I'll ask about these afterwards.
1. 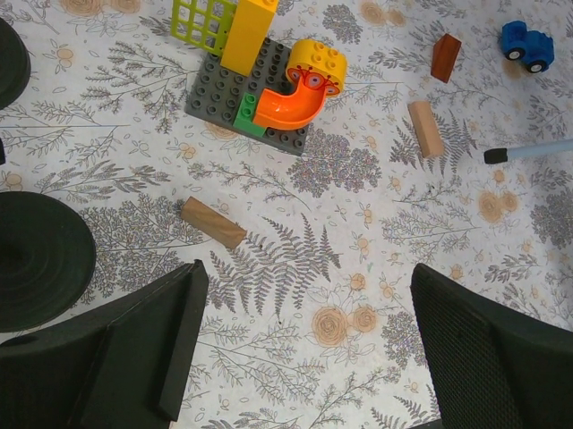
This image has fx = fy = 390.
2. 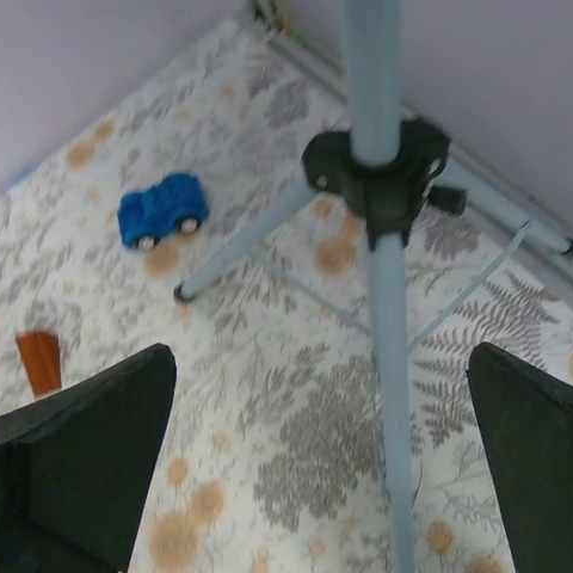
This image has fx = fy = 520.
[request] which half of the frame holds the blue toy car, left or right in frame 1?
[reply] right
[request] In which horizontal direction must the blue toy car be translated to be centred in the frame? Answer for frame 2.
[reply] right
